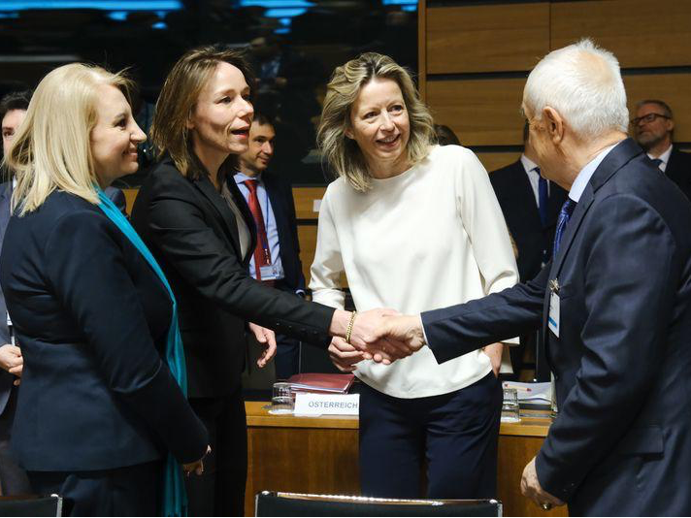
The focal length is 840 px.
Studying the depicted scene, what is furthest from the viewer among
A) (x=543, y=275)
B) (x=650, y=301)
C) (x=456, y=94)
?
(x=456, y=94)

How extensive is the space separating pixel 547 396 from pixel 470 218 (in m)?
0.89

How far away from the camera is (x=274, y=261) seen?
176 inches

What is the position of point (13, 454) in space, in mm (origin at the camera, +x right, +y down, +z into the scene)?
(-662, 389, 1673)

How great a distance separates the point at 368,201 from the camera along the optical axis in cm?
230

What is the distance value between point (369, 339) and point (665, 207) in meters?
0.88

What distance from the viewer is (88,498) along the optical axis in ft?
5.24

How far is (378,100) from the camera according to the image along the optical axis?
89.3 inches

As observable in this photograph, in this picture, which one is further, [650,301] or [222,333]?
[222,333]

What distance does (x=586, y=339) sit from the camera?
1519 mm

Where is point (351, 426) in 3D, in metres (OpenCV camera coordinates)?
(0.02, 0.52, 2.60)

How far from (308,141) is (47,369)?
4337 millimetres

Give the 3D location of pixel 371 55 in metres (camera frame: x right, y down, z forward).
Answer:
(0.07, -0.57, 2.33)

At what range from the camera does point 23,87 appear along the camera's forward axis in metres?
5.93

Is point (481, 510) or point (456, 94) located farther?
point (456, 94)

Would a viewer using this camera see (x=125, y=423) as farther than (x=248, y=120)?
No

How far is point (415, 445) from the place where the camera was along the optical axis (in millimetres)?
2190

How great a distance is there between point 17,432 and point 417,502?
2.60 ft

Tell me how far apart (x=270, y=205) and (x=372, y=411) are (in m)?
2.48

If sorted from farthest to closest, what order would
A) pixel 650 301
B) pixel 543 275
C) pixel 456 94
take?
pixel 456 94
pixel 543 275
pixel 650 301

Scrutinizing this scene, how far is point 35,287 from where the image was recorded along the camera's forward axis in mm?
1606

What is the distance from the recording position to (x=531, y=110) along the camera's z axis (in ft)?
5.64

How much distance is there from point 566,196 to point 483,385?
9.29 ft
